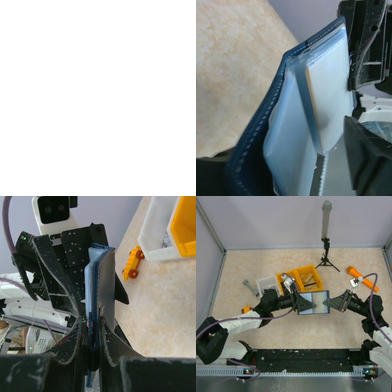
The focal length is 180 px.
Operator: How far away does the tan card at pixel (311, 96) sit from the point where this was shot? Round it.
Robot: 5 inches.
